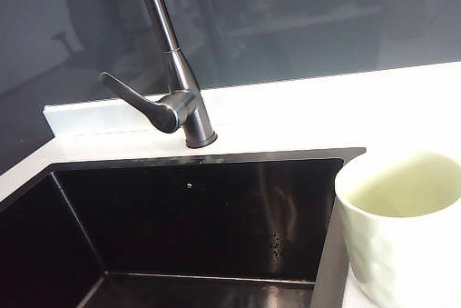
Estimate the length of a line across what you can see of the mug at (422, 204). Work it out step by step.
Actual size ≈ 11.2 cm
Endpoints: (358, 281), (458, 162)
Apparent size = sqrt((458 - 358)^2 + (281 - 162)^2) = 155 px
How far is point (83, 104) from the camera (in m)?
0.734
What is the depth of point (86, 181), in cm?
59.8
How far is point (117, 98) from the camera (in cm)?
71.4
